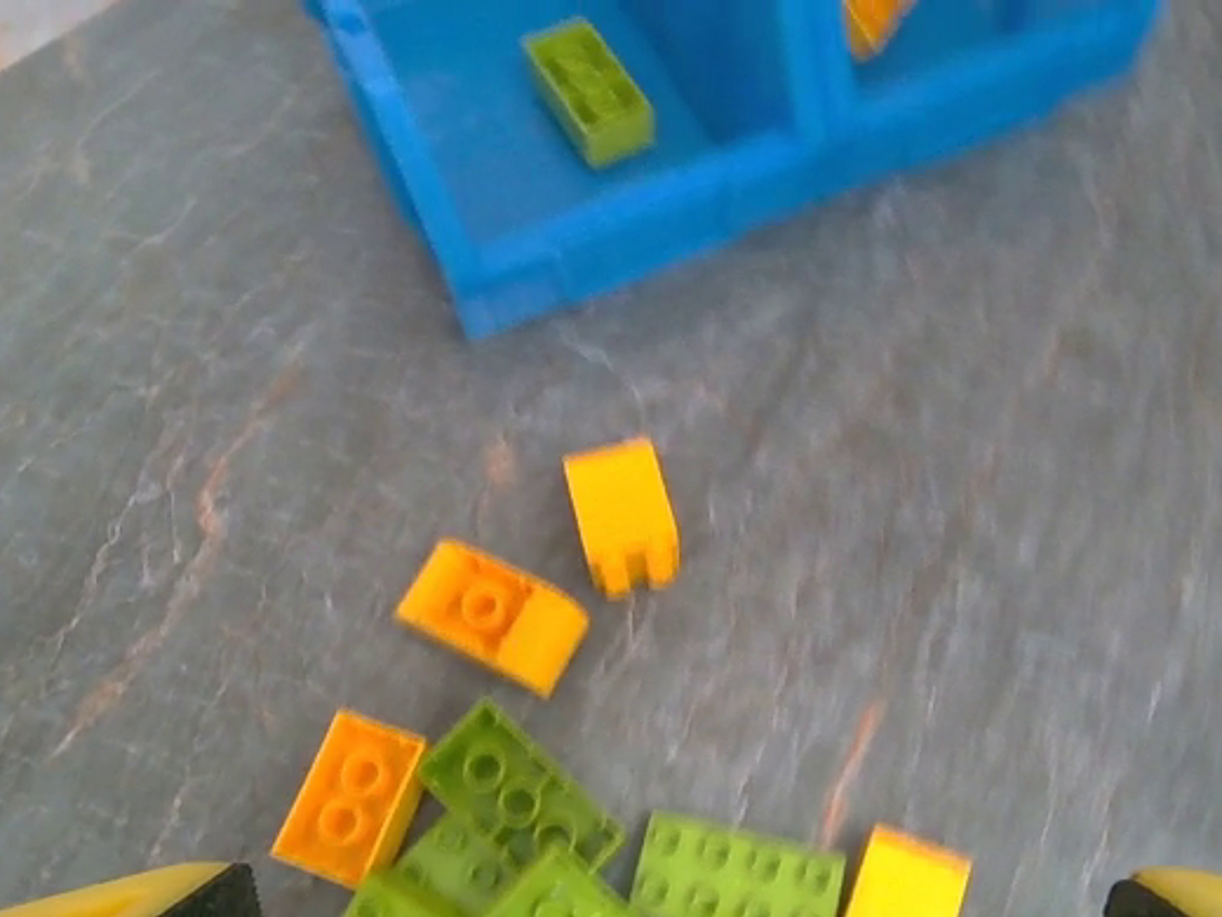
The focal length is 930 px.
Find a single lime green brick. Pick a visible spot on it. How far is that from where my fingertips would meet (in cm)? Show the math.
Where the fingertips would meet: at (681, 908), depth ≈ 9.4 cm
Single lime green brick: at (588, 88), depth ≈ 39.8 cm
Forward = object depth - fingertip depth = 39.8 - 9.4 = 30.4 cm
Right of the fingertips ≈ -3.7 cm
Down from the fingertips ≈ -24.2 cm
Distance = √(forward² + right² + down²) = √(30.4² + (-3.7)² + (-24.2)²) = 39.0 cm
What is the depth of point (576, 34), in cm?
41.5
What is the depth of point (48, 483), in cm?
36.2
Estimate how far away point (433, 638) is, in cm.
33.2
